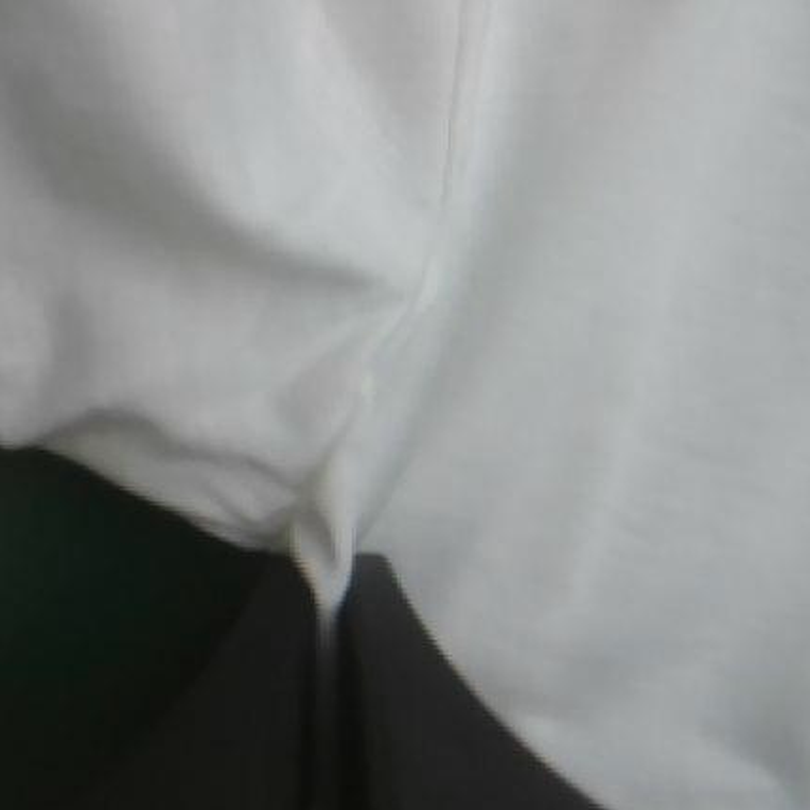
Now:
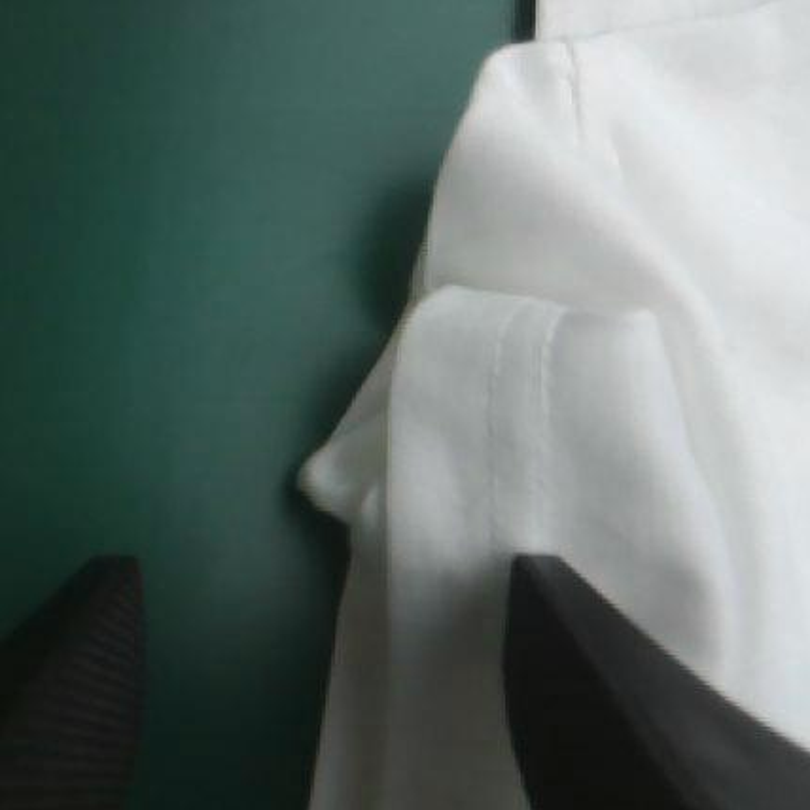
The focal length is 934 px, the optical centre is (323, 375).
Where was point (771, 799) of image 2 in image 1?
on the gripper
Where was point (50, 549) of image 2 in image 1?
out of view
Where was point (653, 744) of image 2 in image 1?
on the gripper
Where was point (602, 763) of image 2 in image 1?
on the gripper
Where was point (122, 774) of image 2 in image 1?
on the gripper
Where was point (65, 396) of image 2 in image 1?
out of view
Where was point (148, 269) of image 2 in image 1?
out of view
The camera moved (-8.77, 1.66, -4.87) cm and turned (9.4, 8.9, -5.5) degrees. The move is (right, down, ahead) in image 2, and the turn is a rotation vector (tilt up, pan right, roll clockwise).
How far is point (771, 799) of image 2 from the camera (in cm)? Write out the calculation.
Same point in image 1: it moves with the camera, so can't triangulate
Depth ~ 6.8 cm
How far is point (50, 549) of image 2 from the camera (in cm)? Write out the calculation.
Same point in image 1: out of view, so can't triangulate
Depth ~ 14.3 cm
